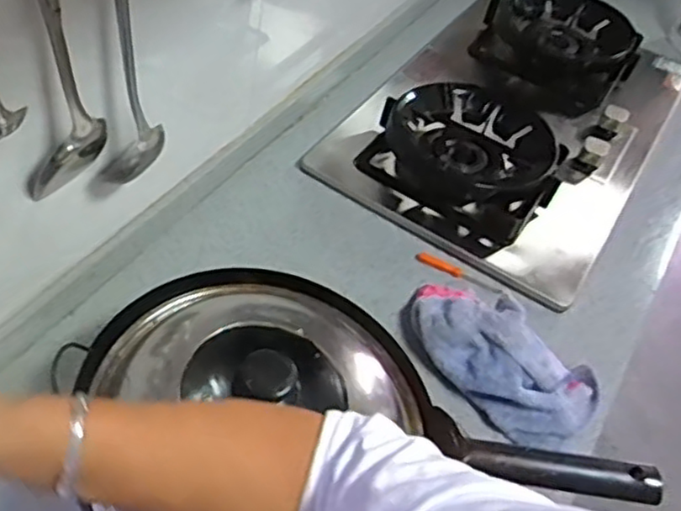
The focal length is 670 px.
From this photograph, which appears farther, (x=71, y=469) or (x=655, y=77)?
(x=655, y=77)

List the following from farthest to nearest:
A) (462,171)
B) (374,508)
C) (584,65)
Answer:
(584,65)
(462,171)
(374,508)

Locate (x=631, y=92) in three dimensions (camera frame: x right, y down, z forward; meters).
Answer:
(0.520, -0.299, 1.295)

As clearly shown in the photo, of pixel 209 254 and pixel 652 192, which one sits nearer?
pixel 209 254

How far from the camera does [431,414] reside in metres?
0.690

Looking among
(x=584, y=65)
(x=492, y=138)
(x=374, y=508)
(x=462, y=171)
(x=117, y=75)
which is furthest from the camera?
(x=584, y=65)

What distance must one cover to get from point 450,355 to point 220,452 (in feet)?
1.602

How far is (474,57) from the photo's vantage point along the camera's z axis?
1302 millimetres

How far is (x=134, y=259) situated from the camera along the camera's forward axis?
85.7 cm

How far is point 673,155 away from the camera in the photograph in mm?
1149

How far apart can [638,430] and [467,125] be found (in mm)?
888

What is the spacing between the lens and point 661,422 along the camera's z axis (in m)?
1.608

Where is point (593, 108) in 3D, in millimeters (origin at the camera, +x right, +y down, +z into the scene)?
(439, -262, 1251)

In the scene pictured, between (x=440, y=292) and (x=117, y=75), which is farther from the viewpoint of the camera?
(x=440, y=292)

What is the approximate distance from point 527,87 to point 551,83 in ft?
0.146

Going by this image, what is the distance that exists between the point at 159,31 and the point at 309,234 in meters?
0.350

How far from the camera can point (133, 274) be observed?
846 mm

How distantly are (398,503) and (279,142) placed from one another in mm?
794

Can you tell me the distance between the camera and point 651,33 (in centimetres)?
144.6

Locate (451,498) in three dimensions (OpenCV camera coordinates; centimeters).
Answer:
(5.0, 11.5, 33.5)

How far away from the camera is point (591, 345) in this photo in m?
0.911

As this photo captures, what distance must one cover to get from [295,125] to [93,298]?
452 mm

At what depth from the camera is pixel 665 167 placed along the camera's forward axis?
3.727ft
